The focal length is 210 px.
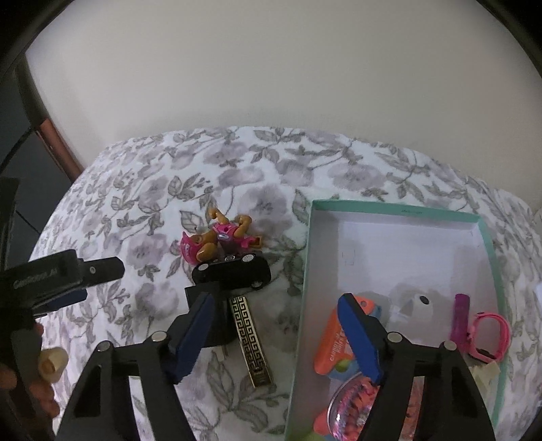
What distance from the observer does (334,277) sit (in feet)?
0.613

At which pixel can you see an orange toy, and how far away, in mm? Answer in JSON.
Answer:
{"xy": [334, 346], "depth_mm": 136}

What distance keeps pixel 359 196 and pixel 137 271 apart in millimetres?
291

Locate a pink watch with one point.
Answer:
[486,333]

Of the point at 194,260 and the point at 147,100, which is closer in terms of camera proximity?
the point at 194,260

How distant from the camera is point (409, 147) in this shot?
0.283 m

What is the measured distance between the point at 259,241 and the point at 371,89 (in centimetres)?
29.2

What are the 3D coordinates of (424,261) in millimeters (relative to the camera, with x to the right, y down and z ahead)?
(157, 24, 178)

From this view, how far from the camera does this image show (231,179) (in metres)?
0.280

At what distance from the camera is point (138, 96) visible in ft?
1.218

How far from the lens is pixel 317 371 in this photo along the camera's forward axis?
0.429ft

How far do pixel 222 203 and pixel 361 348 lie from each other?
0.227m

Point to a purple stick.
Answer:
(460, 315)

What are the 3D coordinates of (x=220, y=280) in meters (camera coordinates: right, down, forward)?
(-0.049, 0.037, 0.179)

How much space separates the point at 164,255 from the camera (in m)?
0.228

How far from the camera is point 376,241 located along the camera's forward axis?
0.198 meters

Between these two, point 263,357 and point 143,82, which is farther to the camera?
point 143,82

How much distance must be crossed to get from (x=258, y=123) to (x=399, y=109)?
26.4 centimetres

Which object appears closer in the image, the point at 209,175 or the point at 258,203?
the point at 258,203

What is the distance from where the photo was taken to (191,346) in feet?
0.248

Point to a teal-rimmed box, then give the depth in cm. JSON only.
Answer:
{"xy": [400, 206], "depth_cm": 18.7}
